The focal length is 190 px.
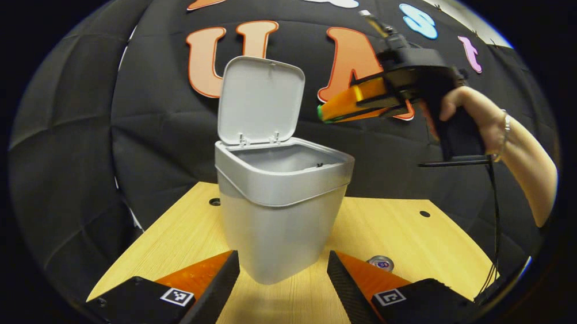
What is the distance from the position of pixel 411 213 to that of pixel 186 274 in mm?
859

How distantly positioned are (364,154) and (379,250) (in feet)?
1.280

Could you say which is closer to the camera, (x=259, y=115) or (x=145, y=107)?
(x=259, y=115)

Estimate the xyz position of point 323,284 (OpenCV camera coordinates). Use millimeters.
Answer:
(85, 321, 335)

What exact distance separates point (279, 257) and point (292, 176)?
18.2 centimetres

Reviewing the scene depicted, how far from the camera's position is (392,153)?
0.638 m

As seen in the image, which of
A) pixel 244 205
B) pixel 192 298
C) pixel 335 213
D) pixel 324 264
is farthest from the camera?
pixel 324 264

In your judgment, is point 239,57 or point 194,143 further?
point 194,143

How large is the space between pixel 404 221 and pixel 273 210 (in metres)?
0.646

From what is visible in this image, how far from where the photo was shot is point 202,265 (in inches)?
4.03

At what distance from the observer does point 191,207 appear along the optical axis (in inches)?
22.10

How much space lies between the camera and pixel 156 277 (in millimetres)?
253

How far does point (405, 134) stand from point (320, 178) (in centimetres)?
54.4

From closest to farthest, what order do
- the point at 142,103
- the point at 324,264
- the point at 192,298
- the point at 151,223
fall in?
the point at 192,298 → the point at 324,264 → the point at 142,103 → the point at 151,223

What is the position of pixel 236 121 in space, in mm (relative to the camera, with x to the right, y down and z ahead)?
(-103, -93, 351)

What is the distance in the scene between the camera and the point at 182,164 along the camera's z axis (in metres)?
0.663

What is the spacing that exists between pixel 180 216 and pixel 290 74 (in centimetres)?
56.8

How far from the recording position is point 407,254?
0.426 m

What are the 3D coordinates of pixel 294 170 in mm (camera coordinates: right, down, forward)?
(16, 24, 476)

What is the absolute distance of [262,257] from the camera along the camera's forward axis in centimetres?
27.5

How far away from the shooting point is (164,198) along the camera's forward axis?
68.6 centimetres

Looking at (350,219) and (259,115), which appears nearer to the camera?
(259,115)

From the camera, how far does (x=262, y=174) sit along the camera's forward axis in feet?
0.712
